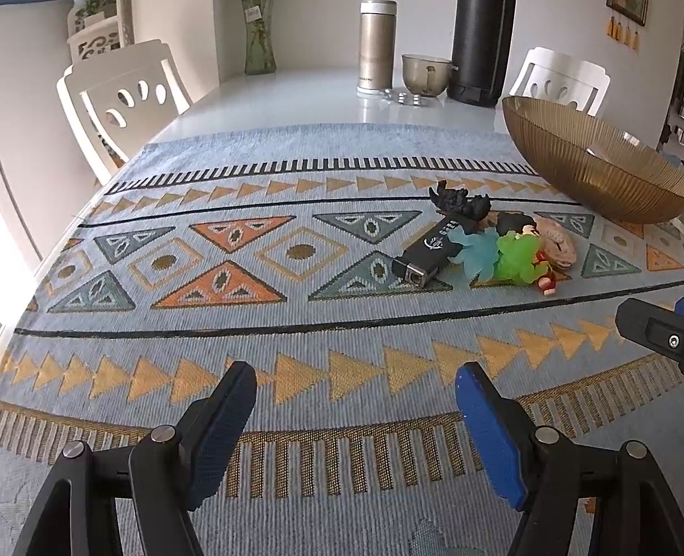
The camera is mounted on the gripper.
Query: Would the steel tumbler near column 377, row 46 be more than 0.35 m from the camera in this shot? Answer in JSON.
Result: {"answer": true}
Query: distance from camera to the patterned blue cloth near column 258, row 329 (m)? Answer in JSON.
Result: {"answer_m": 0.175}
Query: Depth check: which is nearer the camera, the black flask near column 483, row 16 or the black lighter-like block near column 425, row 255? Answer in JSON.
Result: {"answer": "black lighter-like block"}
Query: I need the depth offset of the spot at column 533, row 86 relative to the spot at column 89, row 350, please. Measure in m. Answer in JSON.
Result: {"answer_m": 0.599}
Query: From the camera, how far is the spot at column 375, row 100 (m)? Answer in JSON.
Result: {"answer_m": 0.538}
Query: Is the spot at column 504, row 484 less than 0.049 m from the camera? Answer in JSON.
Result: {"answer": false}
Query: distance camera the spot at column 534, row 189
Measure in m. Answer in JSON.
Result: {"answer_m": 0.304}
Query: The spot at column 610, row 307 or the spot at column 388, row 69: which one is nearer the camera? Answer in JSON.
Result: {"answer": "spot at column 610, row 307"}
